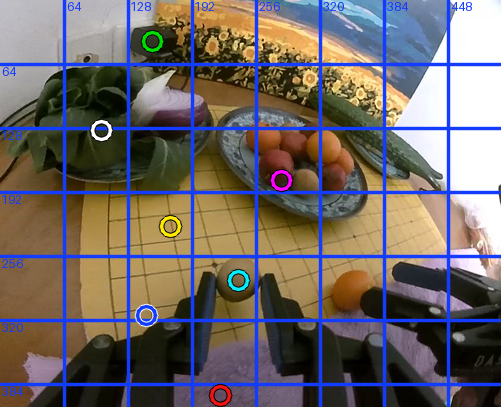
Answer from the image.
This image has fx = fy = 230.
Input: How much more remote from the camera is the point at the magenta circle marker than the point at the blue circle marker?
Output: 8.2cm
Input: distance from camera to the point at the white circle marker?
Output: 12.3cm
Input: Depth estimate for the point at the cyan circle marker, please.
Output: 11.3cm
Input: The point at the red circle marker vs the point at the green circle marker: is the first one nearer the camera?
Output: Yes
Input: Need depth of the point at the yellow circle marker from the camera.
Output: 16.0cm
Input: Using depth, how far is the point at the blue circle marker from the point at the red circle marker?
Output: 6.5cm
